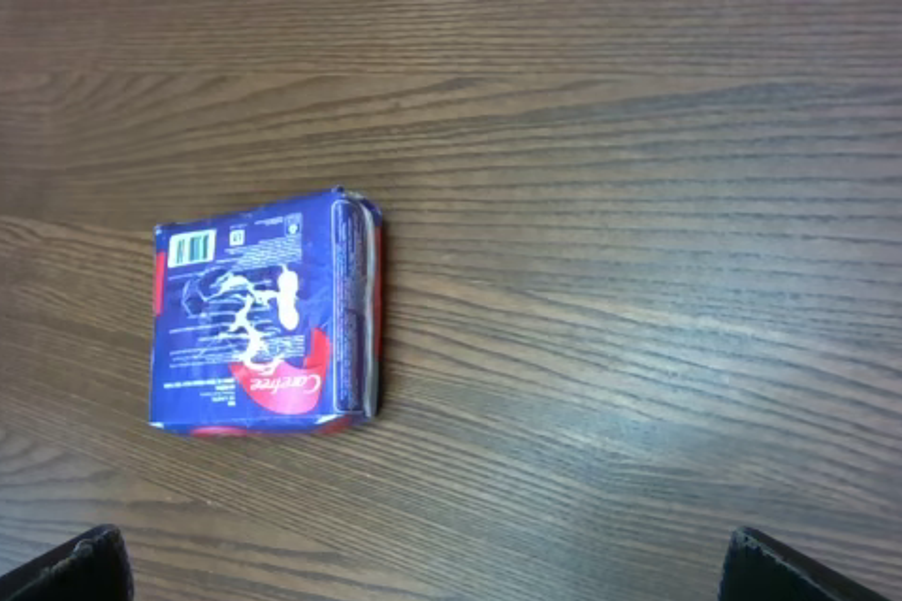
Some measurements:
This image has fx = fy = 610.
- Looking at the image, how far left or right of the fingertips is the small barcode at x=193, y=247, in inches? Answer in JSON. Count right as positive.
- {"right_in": -5.1}
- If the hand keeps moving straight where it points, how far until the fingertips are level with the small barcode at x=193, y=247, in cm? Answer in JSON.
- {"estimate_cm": 25.5}
